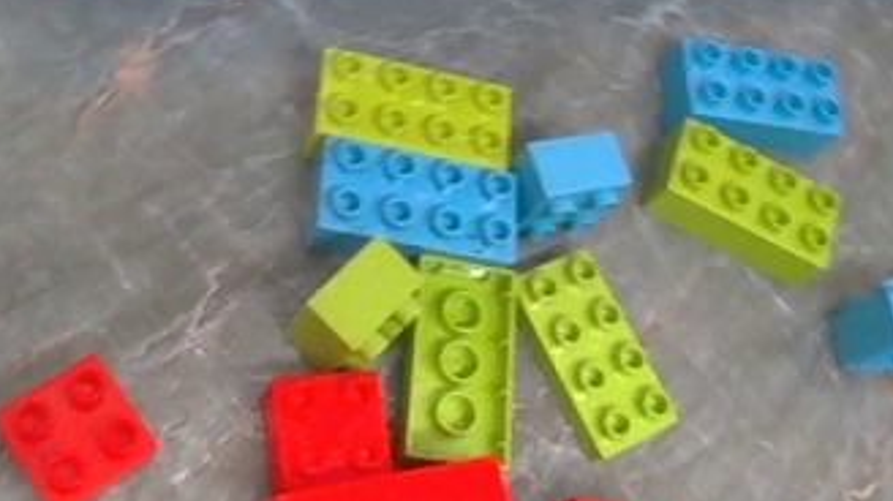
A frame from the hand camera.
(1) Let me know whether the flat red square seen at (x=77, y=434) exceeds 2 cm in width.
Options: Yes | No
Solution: Yes
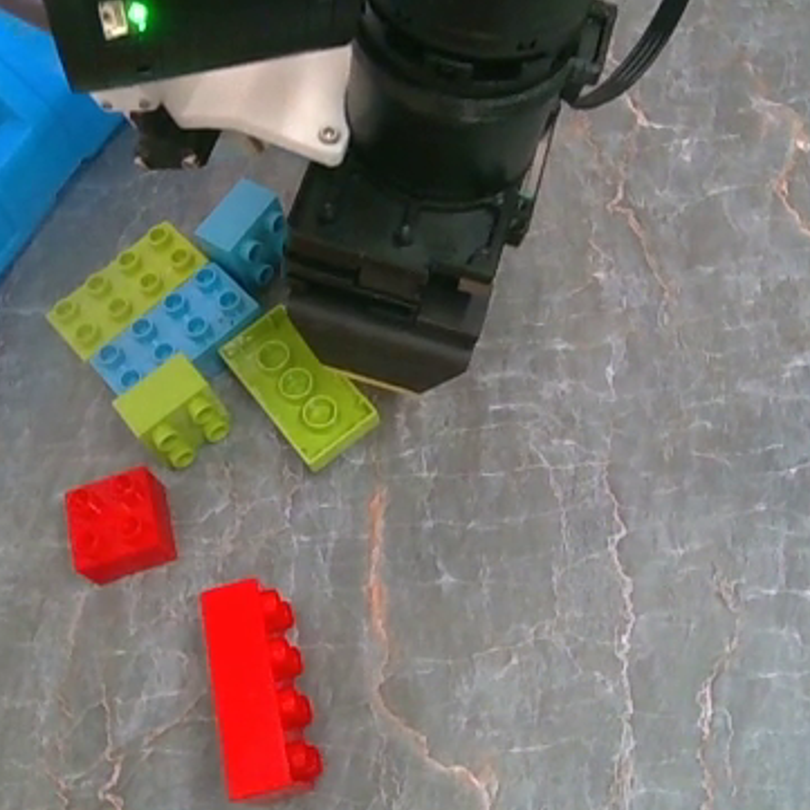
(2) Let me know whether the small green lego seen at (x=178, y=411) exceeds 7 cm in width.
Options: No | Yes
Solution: No
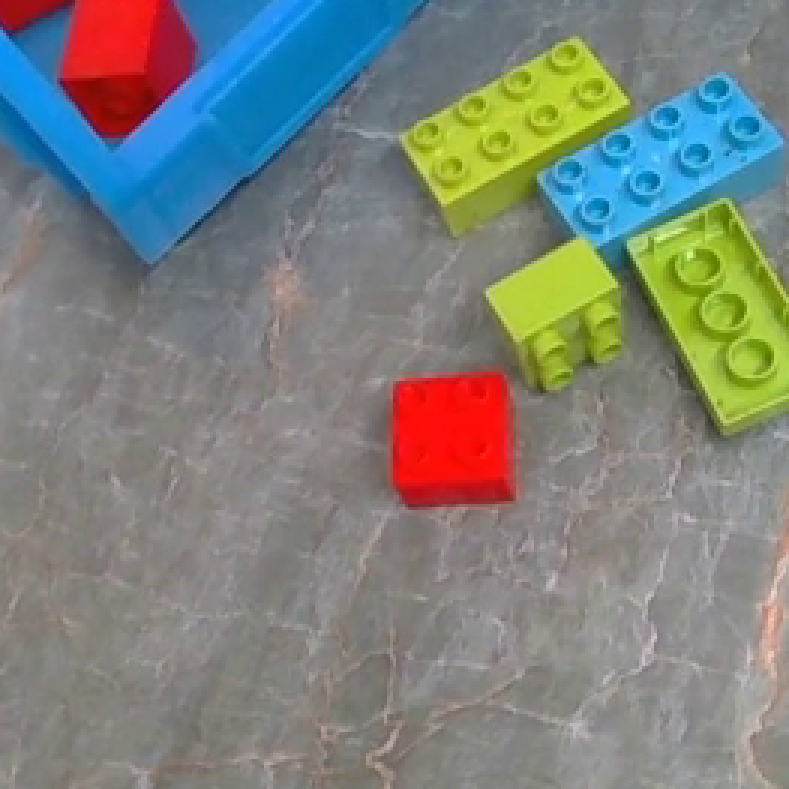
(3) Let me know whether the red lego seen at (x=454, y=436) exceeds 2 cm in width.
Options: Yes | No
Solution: Yes
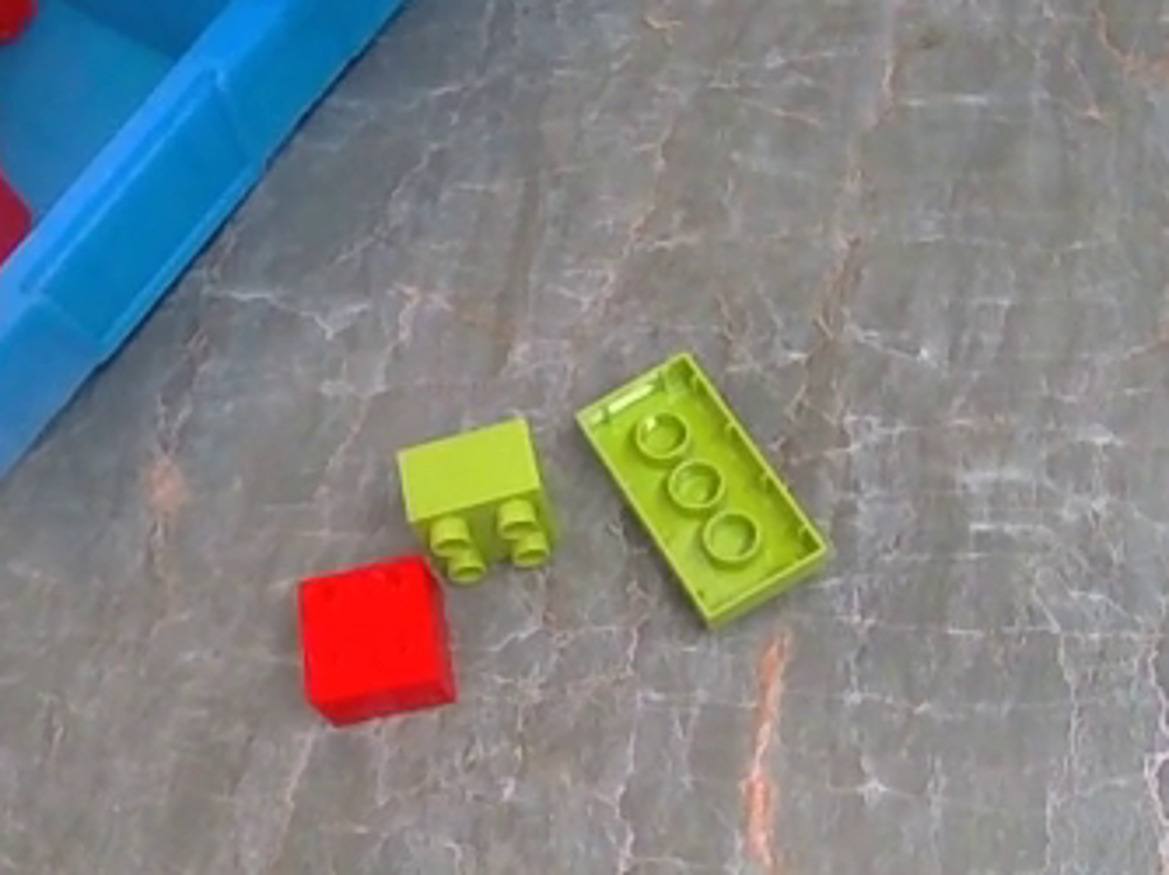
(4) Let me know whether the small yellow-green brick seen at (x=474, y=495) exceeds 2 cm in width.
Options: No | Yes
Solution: Yes
